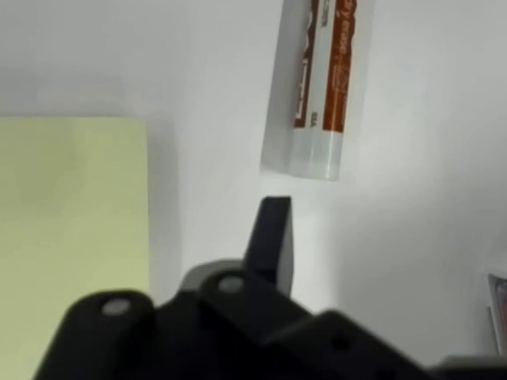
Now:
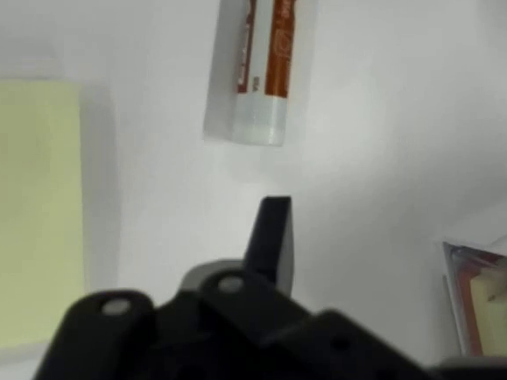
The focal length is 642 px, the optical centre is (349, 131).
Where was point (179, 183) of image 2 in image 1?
[236, 216]
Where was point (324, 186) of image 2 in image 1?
[375, 219]
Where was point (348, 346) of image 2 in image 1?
on the gripper
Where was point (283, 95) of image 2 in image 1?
[339, 129]
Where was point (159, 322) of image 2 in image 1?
on the gripper
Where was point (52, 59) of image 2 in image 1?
[119, 94]
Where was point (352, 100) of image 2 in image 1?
[402, 132]
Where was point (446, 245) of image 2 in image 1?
[491, 277]
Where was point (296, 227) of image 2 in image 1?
[346, 259]
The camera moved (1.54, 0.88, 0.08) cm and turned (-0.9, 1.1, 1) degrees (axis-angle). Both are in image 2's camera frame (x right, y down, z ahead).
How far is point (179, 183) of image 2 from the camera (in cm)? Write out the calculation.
In image 1: (236, 216)
Lens distortion: small
Without the rotation = (236, 216) rotated by (0.9, -1.1, -1) degrees = (225, 208)
Shift in x = 225 - 179 = 46 px
Pixels from centre = 225 - 349 = -124 px
Depth = (focal length * move right - pixels from centre * move ahead) / shift = (642 * 1.54 - (-124) * 0.08) / 46 = (988.68 - (-9.92)) / 46 = 998.6 / 46 = 21.7 cm
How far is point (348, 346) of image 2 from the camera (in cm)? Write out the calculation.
In image 1: it moves with the camera, so can't triangulate
Depth: about 9.1 cm
